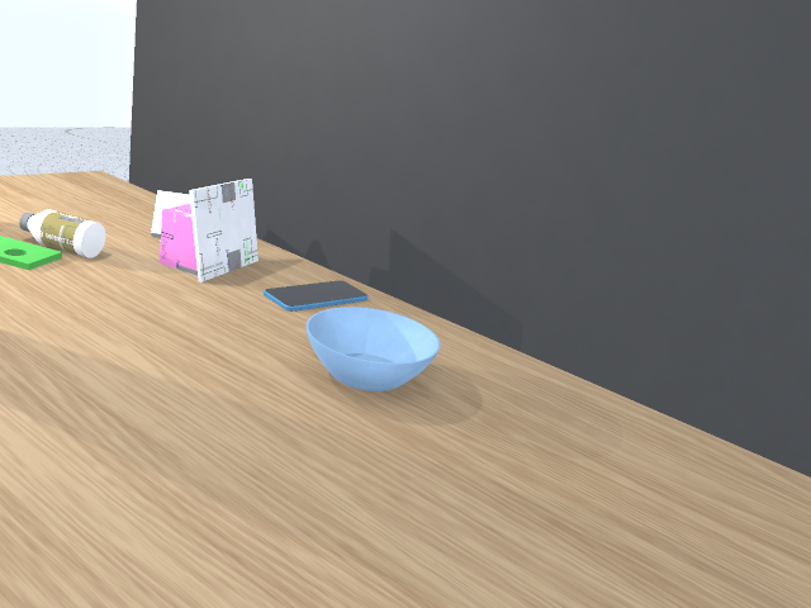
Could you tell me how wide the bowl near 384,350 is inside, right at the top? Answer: 16.8 cm
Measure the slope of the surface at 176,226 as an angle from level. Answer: 90°
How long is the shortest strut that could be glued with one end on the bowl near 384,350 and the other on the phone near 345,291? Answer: 13.1 cm
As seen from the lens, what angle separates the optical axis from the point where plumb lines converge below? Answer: 70°
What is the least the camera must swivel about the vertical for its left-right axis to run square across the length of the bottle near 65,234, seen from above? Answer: 76°
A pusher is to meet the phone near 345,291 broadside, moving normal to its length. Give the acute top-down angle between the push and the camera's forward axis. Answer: 41°
